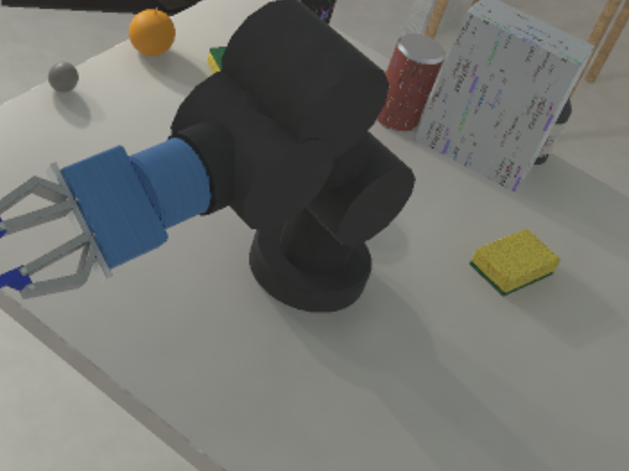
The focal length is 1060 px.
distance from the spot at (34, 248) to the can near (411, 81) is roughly 1.8 ft
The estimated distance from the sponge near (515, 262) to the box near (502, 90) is 0.7 ft.
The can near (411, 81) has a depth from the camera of 4.6 ft.
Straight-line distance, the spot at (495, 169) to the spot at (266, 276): 1.3 ft.
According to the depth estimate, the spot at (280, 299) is 3.9 ft from the camera.
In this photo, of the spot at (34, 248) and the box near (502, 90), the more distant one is the box near (502, 90).
